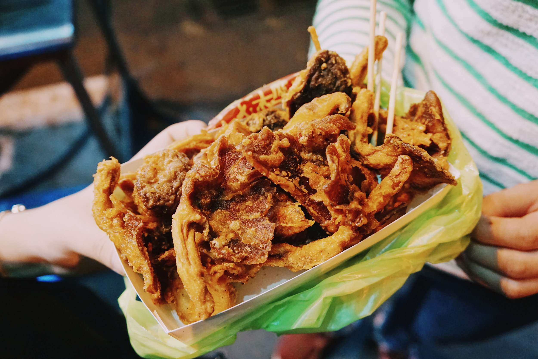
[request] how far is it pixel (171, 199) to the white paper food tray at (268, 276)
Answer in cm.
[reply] About 7.4 cm
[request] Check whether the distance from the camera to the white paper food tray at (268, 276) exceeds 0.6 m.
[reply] No
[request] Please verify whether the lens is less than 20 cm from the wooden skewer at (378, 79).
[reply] No
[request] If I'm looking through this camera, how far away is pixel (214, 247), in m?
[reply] About 0.239 m
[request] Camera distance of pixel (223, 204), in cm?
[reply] About 24.8 cm
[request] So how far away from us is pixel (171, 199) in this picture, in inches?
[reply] About 9.9 in
